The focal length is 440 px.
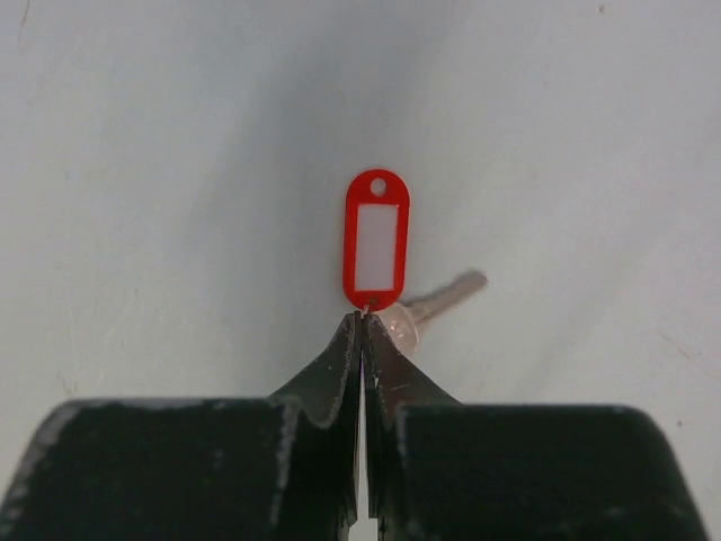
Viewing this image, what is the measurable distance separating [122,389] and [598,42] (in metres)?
0.215

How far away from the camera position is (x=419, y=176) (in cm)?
16.0

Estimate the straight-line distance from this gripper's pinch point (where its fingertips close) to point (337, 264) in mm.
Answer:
24

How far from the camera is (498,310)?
0.601 ft

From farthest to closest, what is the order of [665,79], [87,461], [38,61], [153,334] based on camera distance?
[665,79], [153,334], [38,61], [87,461]

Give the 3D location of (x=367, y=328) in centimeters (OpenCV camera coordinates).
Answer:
(0.1, 1.6, 12.8)

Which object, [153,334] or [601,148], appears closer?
[153,334]

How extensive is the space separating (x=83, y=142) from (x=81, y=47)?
0.086ft

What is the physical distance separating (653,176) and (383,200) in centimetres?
12.2

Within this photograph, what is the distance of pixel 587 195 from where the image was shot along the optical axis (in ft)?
0.594

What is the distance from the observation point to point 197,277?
0.485 ft

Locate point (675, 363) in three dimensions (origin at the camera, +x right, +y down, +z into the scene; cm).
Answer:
(15.5, 4.5, 21.8)

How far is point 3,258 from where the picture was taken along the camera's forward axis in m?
0.131

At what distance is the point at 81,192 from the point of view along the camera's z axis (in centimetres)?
13.3

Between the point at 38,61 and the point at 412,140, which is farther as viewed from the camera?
the point at 412,140

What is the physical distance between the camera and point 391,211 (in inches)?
6.32

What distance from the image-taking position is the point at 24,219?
13.0 centimetres

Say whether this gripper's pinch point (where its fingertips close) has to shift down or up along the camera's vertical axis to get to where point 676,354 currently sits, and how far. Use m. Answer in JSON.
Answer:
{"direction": "down", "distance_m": 0.024}

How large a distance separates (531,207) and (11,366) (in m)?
0.191

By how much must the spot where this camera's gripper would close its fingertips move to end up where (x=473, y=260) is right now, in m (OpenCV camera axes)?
(0.044, -0.022, 0.025)

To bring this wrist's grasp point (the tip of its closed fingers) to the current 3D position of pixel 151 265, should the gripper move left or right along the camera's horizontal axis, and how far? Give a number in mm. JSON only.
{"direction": "left", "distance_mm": 69}

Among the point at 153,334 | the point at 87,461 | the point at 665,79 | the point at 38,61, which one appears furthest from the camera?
the point at 665,79

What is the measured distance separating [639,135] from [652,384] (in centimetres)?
12.2

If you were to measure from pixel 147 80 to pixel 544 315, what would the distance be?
0.172 metres

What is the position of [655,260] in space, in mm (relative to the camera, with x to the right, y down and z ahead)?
(132, -6, 199)

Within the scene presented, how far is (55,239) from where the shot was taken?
0.438 ft

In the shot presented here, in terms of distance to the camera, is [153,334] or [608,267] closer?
[153,334]
